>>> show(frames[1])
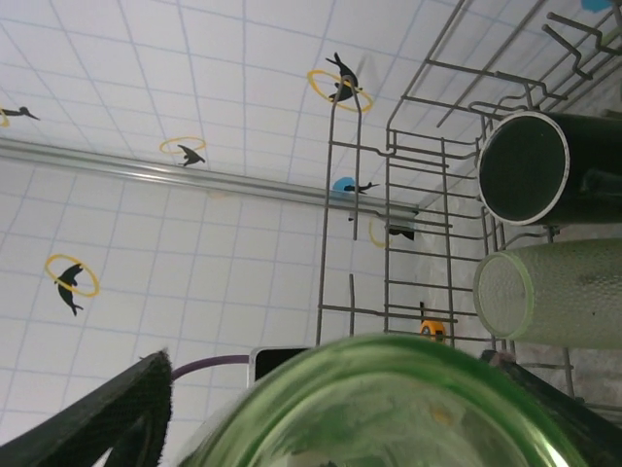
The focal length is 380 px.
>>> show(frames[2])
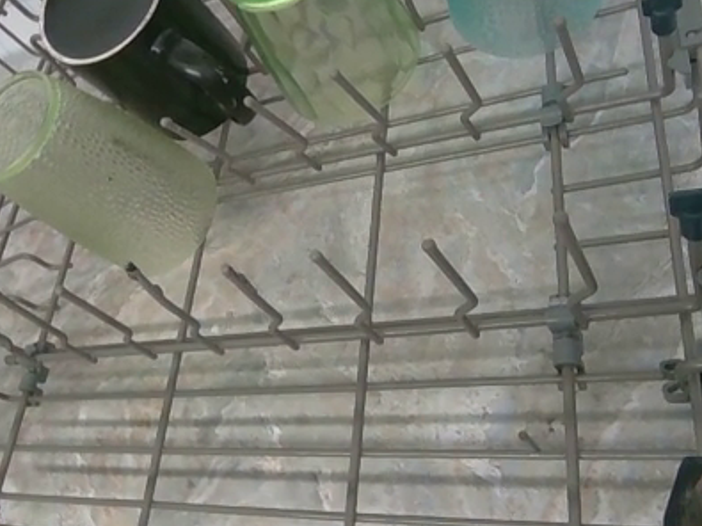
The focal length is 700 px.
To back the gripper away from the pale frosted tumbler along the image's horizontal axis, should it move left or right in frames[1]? left
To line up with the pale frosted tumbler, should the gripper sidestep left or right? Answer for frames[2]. left
